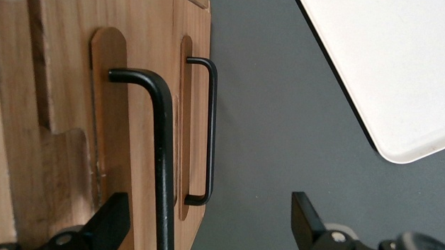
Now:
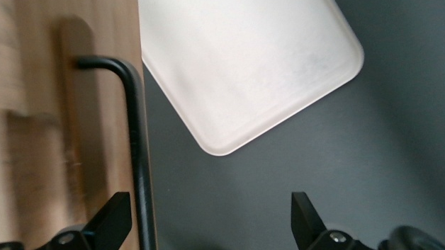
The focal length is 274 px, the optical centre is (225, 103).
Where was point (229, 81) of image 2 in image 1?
[421, 85]
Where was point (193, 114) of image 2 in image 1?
[373, 118]
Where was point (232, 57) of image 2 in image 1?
[429, 60]
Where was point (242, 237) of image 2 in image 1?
hidden
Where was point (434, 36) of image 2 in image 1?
out of view
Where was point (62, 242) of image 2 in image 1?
on the gripper
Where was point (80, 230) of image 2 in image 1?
on the gripper
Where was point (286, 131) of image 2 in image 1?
out of view
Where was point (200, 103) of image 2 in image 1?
[383, 107]
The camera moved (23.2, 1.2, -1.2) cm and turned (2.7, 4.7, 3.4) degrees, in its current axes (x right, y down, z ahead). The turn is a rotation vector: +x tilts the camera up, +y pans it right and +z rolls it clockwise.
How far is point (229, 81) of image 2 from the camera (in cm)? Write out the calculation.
Same point in image 1: (421, 85)
Lens distortion: small
Corrected for the turn = (421, 85) rotated by (-2.7, -4.7, -3.4) degrees = (387, 88)
Disparity in x = 387 - 229 = 158 px
Pixels from centre = 387 - 225 = 162 px
Depth = (focal length × move right - pixels from centre × move ahead) / disparity = (274 × 23.2 - 162 × (-1.2)) / 158 = (6356.8 - (-194.4)) / 158 = 6551.2 / 158 = 41.5 cm
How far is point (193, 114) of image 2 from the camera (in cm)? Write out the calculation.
Same point in image 1: (373, 118)
Lens distortion: small
Corrected for the turn = (373, 118) rotated by (-2.7, -4.7, -3.4) degrees = (346, 122)
Disparity in x = 346 - 193 = 153 px
Pixels from centre = 346 - 225 = 121 px
Depth = (focal length × move right - pixels from centre × move ahead) / disparity = (274 × 23.2 - 121 × (-1.2)) / 153 = (6356.8 - (-145.2)) / 153 = 6502 / 153 = 42.5 cm
